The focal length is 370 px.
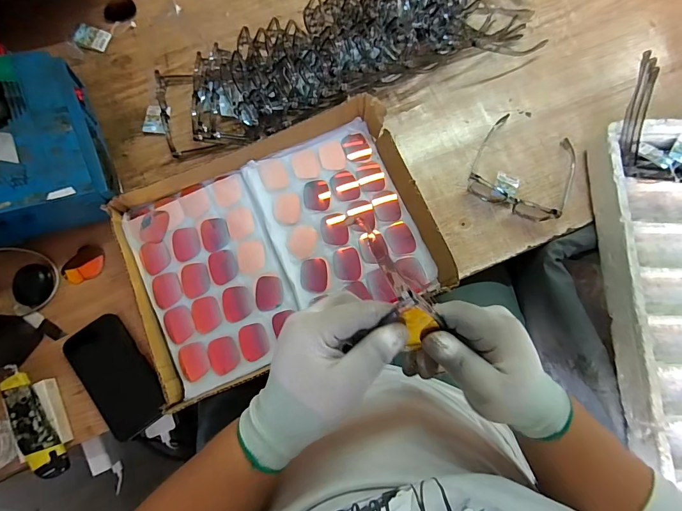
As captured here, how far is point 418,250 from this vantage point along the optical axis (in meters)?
0.547

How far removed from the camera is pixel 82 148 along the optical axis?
0.505 metres

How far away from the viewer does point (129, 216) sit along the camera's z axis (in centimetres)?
56.4

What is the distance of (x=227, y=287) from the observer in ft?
1.755

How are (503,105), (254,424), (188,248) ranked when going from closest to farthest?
(254,424) < (188,248) < (503,105)

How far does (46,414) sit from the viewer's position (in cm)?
49.2

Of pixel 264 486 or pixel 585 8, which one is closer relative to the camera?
pixel 264 486

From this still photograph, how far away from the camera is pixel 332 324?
26.2 cm

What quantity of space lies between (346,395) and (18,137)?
542 mm

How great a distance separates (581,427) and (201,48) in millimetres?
751

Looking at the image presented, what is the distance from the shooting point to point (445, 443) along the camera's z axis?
343 mm

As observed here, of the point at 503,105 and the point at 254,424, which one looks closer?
the point at 254,424

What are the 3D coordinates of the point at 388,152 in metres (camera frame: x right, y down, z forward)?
(0.073, -0.156, 0.565)

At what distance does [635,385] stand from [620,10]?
638 millimetres

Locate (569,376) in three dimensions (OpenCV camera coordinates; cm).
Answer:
(37.3, 19.7, 60.5)

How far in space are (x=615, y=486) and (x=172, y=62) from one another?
0.802m

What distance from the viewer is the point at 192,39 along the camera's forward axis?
0.643 metres

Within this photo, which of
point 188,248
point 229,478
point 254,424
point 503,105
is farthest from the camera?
point 503,105

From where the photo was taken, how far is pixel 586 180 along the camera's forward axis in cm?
59.0

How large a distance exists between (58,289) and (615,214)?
0.817 m

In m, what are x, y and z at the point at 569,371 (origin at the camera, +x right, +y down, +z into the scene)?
(0.369, 0.188, 0.601)

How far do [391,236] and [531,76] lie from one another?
0.380m

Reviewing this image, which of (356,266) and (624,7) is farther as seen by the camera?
(624,7)
